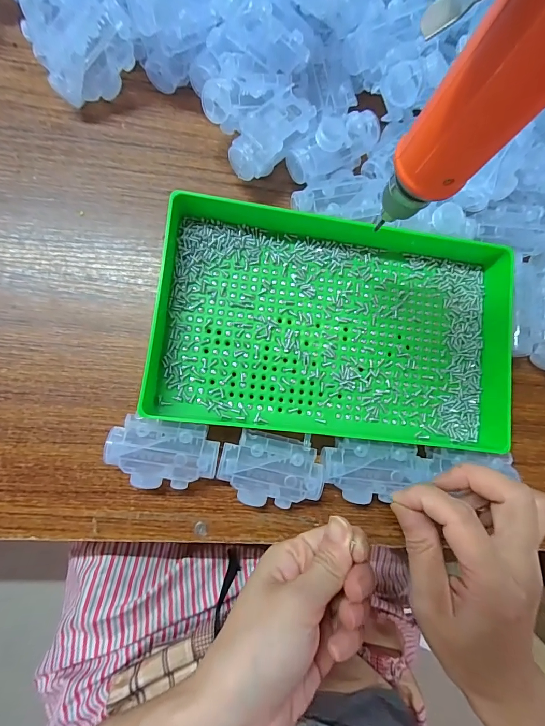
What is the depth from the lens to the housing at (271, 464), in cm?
24.6
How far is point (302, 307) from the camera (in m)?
0.244
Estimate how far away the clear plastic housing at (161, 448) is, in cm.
24.0
